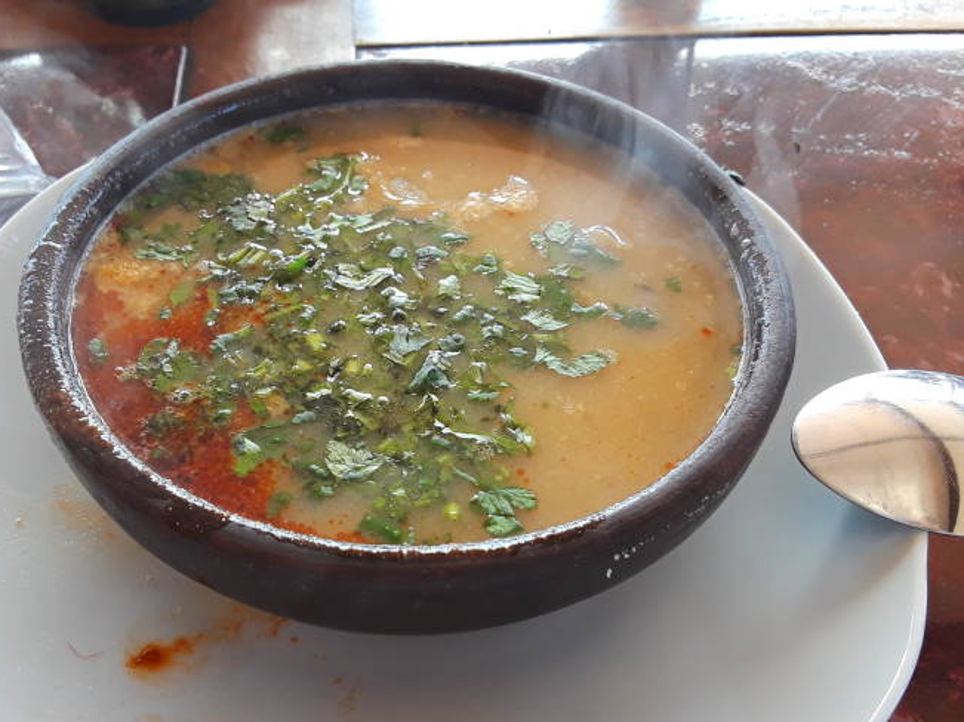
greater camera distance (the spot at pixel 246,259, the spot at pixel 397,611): the spot at pixel 246,259
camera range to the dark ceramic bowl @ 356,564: 35.6 cm
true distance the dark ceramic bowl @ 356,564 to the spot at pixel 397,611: 1.7 cm
